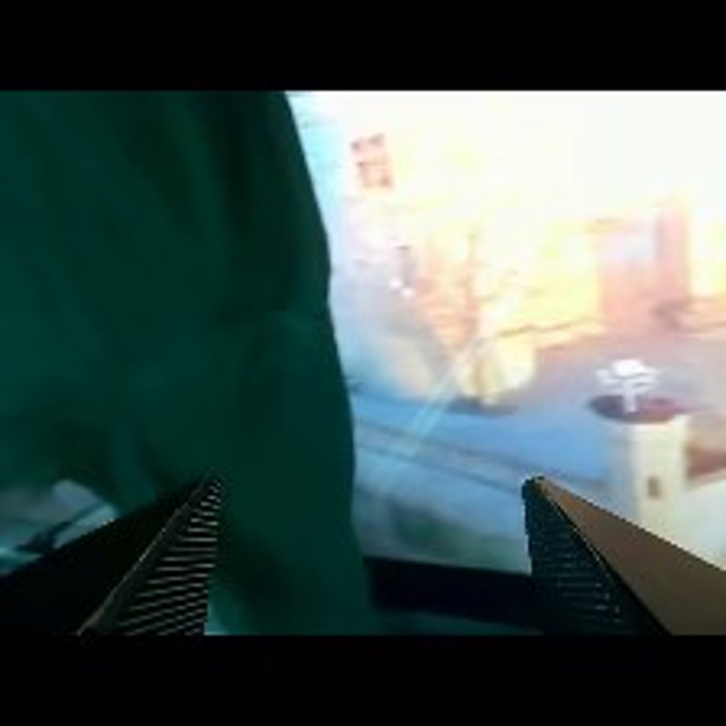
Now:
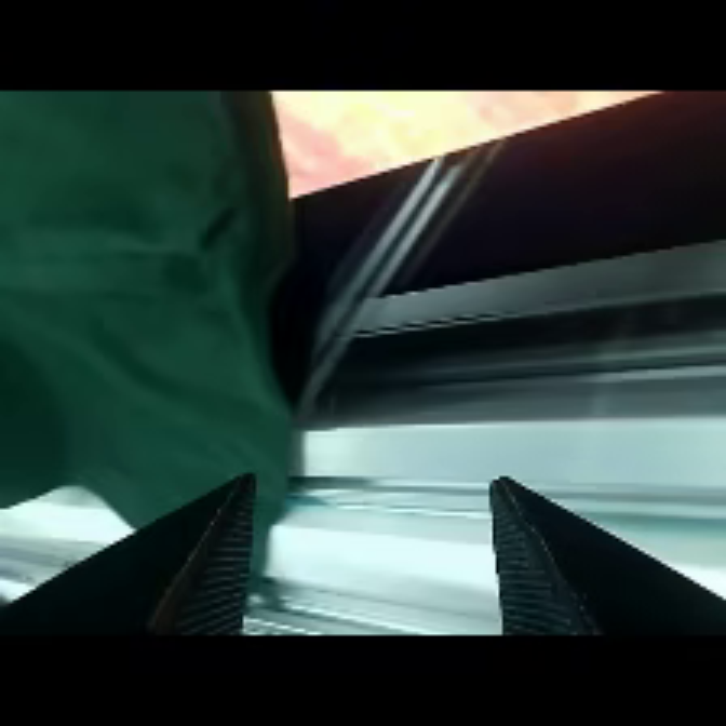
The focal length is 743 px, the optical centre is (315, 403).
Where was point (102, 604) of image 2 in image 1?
on the gripper
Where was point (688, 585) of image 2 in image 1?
on the gripper
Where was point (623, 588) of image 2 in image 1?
on the gripper
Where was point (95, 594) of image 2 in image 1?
on the gripper
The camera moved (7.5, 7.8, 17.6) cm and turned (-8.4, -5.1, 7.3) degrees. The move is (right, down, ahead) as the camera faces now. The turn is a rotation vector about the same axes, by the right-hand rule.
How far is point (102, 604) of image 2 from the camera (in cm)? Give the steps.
In image 1: it moves with the camera, so can't triangulate
Depth by eye ≈ 11.0 cm
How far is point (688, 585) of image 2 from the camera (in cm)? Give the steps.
In image 1: it moves with the camera, so can't triangulate
Depth by eye ≈ 11.6 cm
